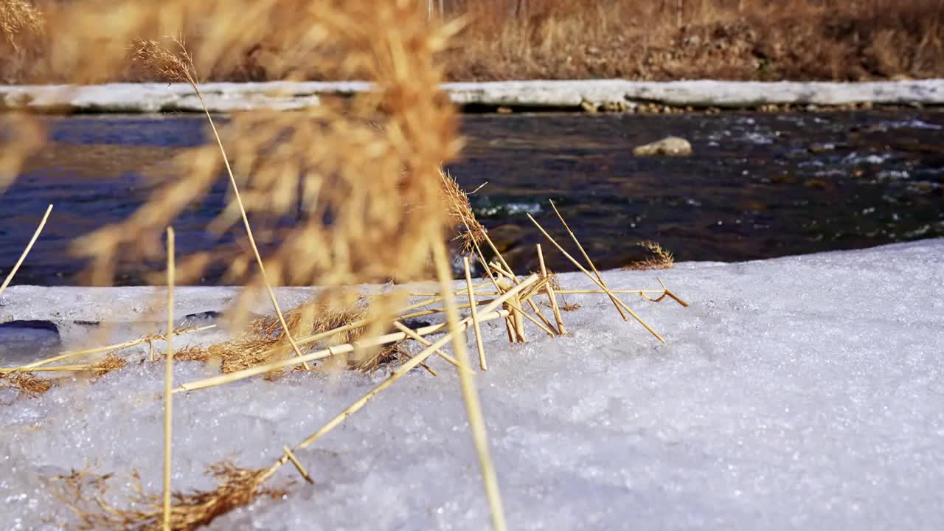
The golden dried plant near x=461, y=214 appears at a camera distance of 2.40 metres.
